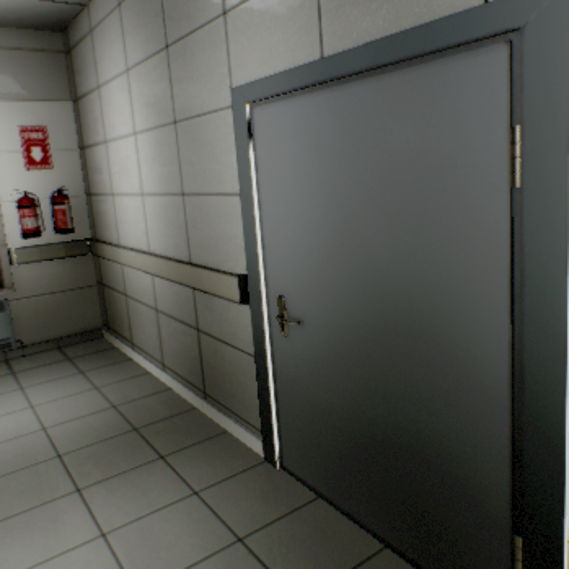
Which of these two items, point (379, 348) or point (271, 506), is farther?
point (271, 506)

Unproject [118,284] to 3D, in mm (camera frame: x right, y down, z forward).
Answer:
(-1654, -21, 5349)

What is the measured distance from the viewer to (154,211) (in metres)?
4.17

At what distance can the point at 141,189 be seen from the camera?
14.2 ft

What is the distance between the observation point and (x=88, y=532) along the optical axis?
2.78 metres

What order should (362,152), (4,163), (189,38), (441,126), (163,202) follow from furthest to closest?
(4,163), (163,202), (189,38), (362,152), (441,126)

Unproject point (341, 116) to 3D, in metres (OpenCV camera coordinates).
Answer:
(0.24, -0.71, 2.13)

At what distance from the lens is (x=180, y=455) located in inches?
135

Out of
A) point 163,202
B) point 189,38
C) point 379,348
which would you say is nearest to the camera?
point 379,348

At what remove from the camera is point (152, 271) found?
430 centimetres

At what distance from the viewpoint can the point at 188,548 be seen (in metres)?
2.58

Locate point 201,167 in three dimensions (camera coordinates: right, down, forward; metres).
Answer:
(-0.52, -0.76, 3.34)

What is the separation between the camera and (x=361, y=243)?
2.18 metres

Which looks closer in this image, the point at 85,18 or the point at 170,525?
the point at 170,525

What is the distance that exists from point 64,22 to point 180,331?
331 centimetres

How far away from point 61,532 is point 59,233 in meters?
3.47

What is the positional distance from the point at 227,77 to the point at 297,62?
2.19 feet

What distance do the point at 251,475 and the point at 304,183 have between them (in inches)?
69.0

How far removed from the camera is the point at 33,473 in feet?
11.1

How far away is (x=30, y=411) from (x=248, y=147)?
9.61 ft

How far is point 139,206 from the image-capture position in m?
4.43

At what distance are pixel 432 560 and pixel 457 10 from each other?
210 centimetres

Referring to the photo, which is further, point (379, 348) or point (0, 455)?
point (0, 455)
